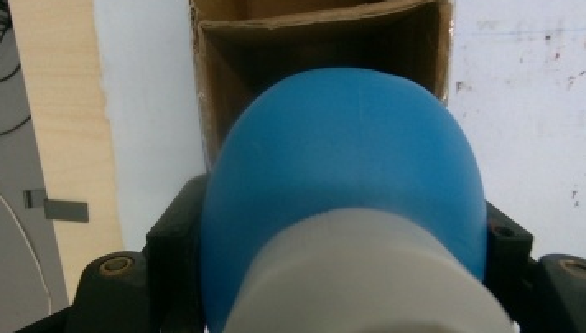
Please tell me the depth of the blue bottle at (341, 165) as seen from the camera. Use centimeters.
7.2 cm
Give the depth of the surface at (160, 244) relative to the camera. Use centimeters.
7.4 cm
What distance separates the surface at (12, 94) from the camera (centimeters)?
94.0 cm
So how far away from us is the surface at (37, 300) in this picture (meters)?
1.160 m
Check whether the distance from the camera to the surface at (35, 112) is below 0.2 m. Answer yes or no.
no
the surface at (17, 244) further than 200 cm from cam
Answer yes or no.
no
